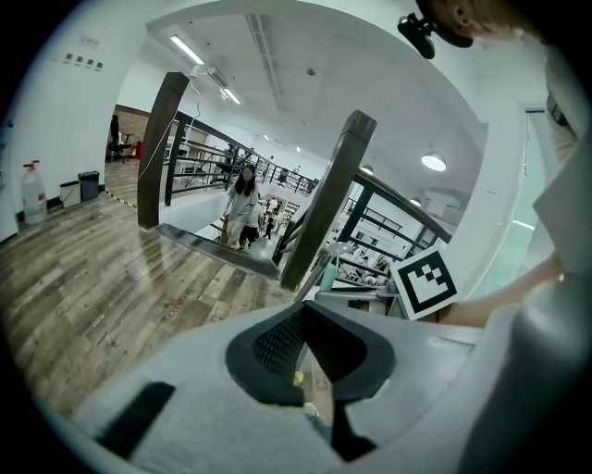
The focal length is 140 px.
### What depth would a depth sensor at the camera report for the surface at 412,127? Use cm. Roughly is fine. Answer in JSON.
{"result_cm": 247}

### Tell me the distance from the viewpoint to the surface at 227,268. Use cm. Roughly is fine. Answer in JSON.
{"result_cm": 97}

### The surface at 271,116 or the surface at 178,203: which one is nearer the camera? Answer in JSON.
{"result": "surface at 178,203"}

